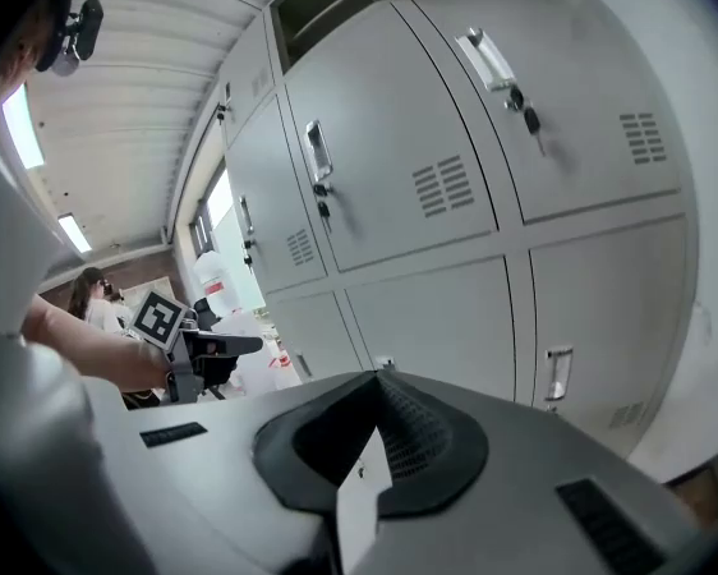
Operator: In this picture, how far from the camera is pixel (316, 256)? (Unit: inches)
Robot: Close to 13.9 in.
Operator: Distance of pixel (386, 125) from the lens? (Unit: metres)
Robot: 0.211 m from the camera.
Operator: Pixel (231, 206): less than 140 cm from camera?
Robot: No
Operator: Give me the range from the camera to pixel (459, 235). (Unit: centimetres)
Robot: Estimated at 21.2 cm.
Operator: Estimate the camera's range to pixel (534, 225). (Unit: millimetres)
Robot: The depth is 160 mm.
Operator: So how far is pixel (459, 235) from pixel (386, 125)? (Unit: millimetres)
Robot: 179 mm or so.
